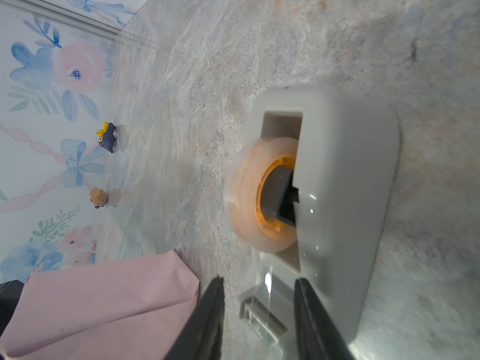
how much sideways and how much vertical for the gripper to target the pink paper @ (105, 315)
Give it in inches.
=> left 5.1 and down 4.2
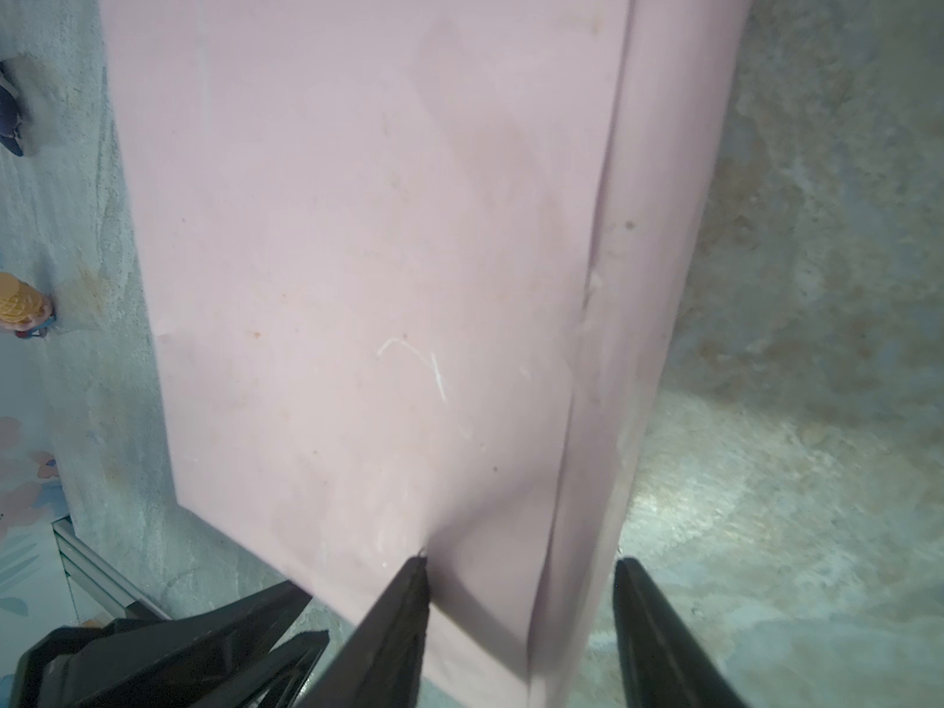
how much sideways and how much vertical for the gripper to target the creased pale pink wrapping paper @ (412, 288)
Give it in inches.
=> left 0.9 and up 2.5
